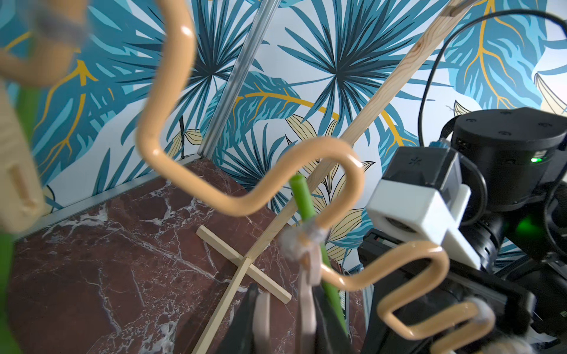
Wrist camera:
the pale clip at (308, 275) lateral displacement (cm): 1 right
